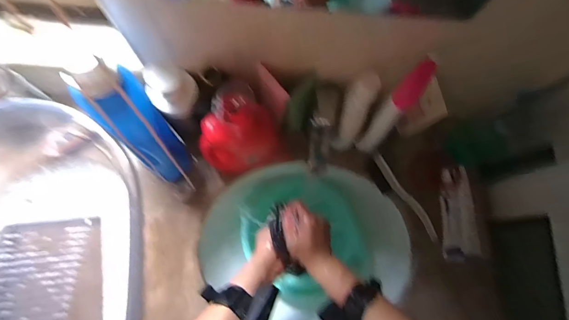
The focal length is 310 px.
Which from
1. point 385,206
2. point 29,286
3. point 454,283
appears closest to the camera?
point 29,286

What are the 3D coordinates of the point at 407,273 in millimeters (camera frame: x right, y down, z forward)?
(264, 244, 655)

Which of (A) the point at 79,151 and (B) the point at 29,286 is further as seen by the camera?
(A) the point at 79,151

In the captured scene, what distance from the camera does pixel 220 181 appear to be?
0.639 meters

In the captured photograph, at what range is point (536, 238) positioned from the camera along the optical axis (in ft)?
1.709

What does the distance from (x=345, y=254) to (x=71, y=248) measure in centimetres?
55.5

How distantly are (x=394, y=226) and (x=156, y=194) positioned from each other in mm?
506

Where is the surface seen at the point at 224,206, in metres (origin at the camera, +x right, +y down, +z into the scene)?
(-0.144, 0.113, 0.744)

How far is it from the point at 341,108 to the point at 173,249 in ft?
1.350

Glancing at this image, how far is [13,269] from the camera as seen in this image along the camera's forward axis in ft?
1.668

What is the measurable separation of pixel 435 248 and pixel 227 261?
0.447m

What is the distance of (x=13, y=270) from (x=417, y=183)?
75.7cm

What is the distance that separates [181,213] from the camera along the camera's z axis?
60.9 cm

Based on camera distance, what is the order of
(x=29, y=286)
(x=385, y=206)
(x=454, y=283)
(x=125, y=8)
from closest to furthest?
(x=125, y=8) → (x=29, y=286) → (x=454, y=283) → (x=385, y=206)

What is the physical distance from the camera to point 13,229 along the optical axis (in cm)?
55.8

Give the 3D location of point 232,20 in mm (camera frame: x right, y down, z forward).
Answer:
(-75, -204, 457)

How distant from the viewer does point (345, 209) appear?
73.5cm

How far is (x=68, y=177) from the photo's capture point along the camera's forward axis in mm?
605

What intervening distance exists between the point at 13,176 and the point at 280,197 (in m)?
0.527

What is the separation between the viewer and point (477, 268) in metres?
0.588

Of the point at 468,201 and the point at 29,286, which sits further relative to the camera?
the point at 468,201

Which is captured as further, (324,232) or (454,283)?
(454,283)

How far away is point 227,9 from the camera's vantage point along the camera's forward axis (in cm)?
44.6
